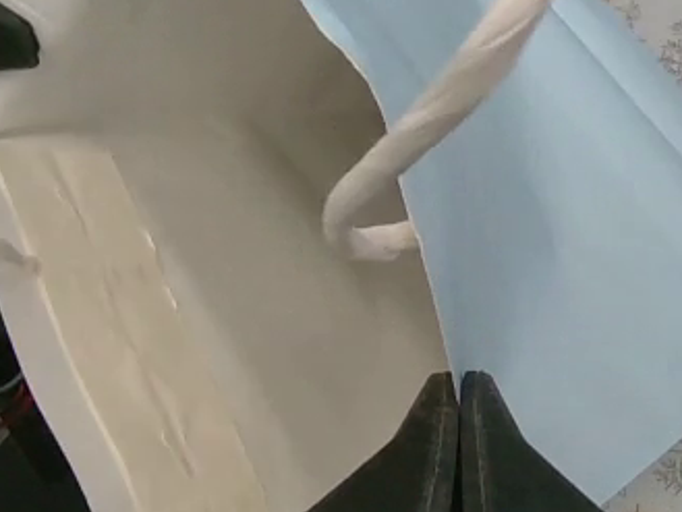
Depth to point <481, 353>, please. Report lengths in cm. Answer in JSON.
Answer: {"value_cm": 15.0}
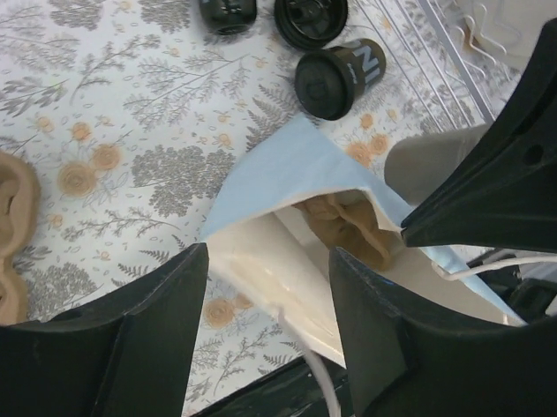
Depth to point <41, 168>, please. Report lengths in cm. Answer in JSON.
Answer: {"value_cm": 37.9}
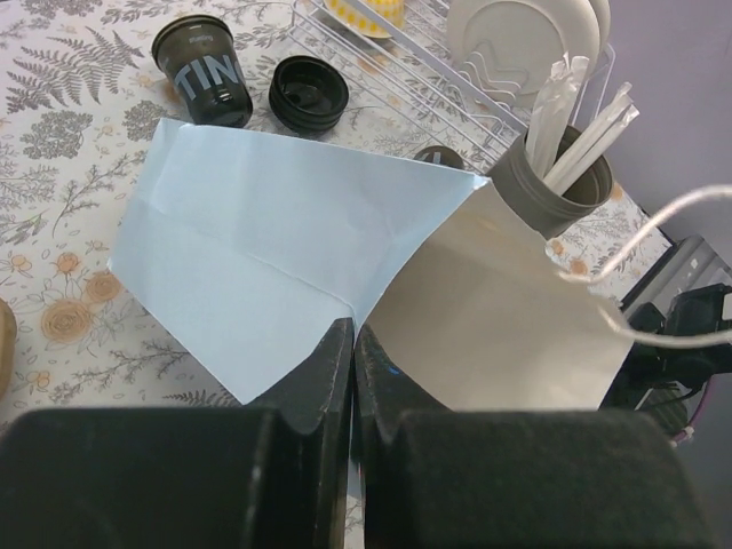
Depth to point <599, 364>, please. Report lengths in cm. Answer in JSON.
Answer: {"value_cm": 25.7}
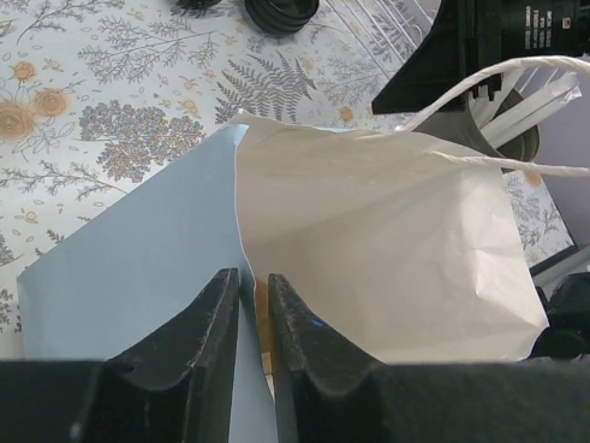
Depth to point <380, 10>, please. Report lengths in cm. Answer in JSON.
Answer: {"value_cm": 71.8}
